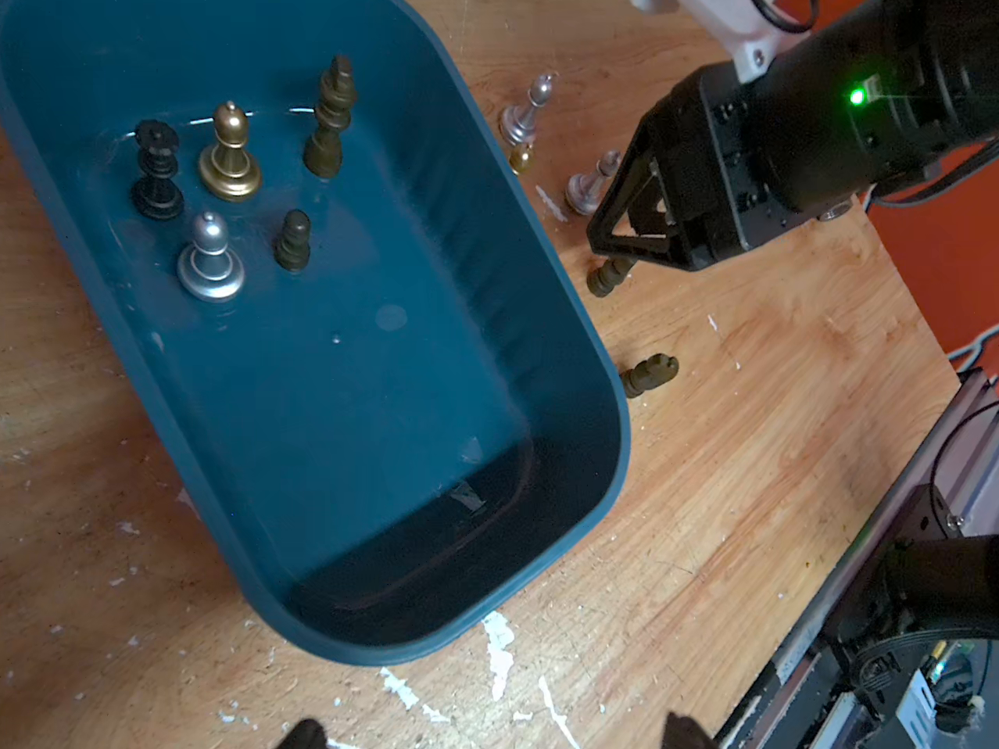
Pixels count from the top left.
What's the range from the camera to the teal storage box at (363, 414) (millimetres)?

241

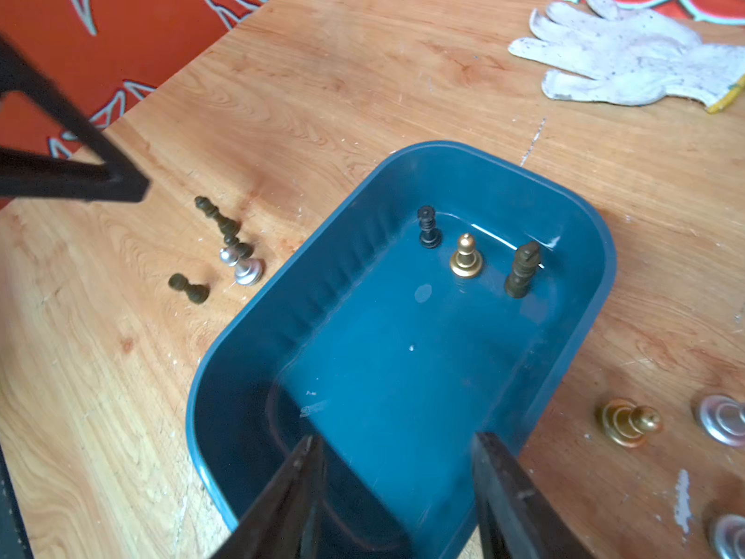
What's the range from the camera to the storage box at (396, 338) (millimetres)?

239

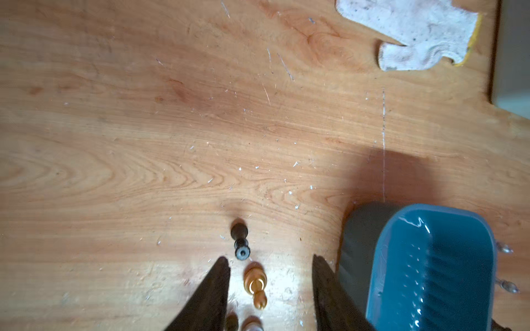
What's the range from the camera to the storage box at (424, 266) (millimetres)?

258

